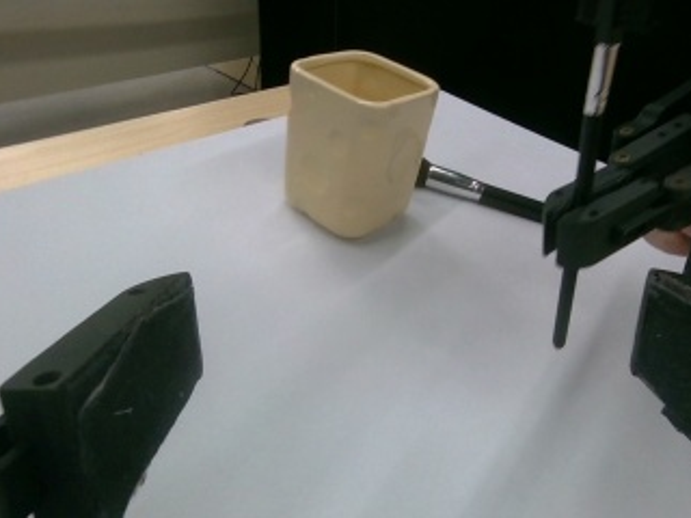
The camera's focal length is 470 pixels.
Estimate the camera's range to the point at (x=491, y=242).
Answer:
around 37.4 centimeters
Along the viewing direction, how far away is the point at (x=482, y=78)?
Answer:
around 108.1 centimeters
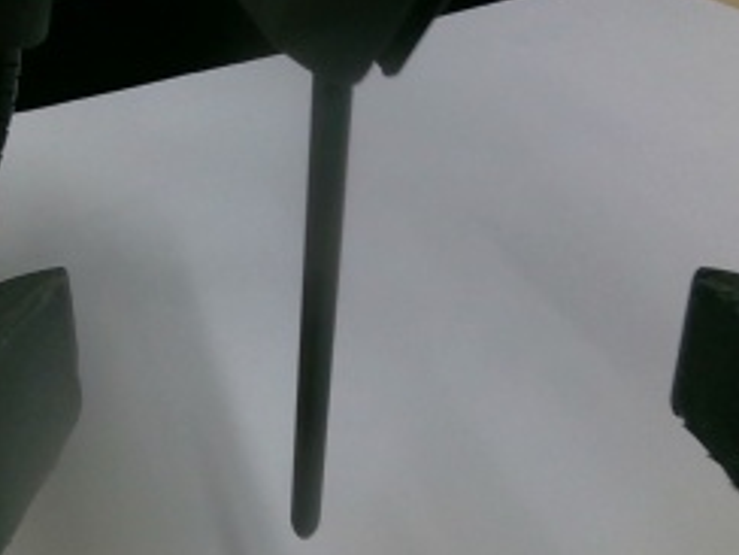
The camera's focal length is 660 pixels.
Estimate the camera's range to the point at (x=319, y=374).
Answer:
around 11.7 centimeters
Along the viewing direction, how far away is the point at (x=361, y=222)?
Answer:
around 32.1 centimeters
